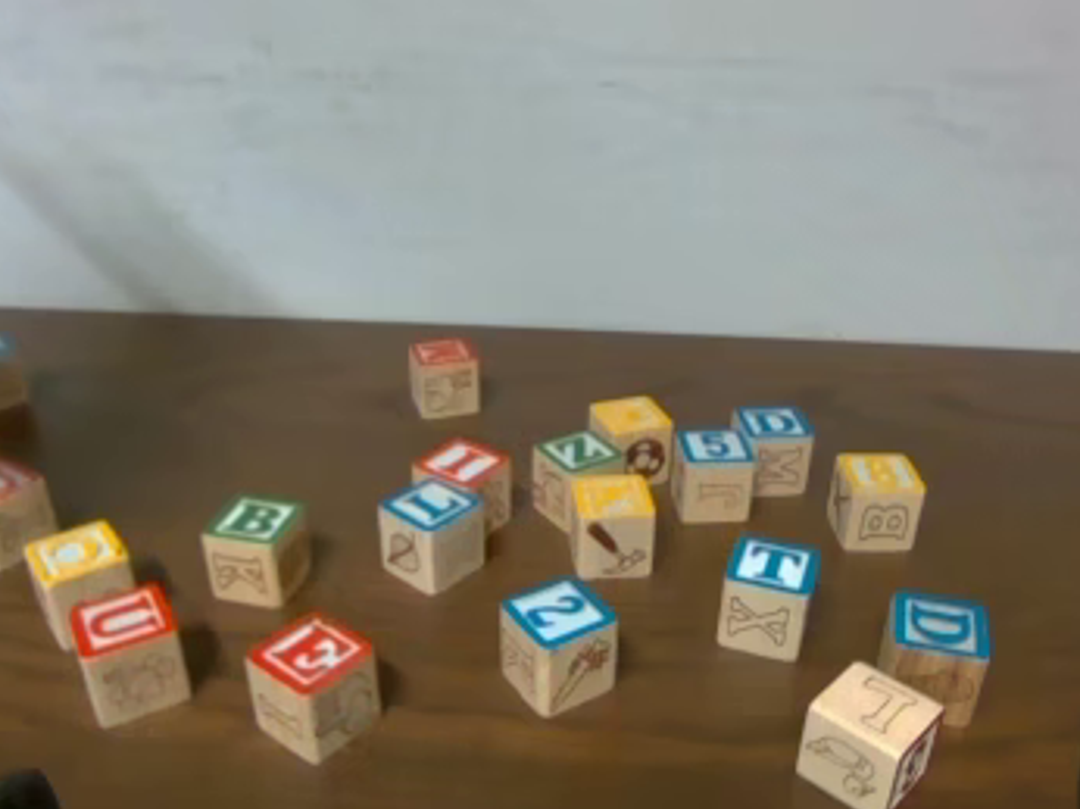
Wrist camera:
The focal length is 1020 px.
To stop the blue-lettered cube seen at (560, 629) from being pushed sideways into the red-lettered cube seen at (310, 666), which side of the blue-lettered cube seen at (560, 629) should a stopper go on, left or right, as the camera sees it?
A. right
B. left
B
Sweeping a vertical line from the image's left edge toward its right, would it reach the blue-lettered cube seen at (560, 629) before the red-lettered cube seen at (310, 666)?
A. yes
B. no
B
